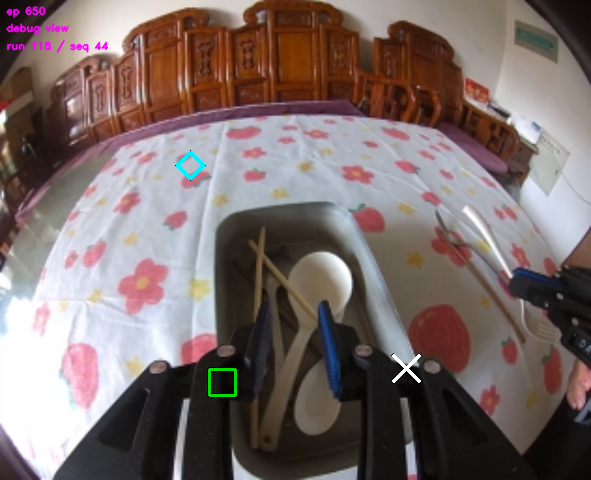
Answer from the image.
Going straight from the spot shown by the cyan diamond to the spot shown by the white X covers 42cm.
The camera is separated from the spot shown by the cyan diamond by 36cm.
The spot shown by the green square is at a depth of 6cm.
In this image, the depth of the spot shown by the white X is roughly 7cm.
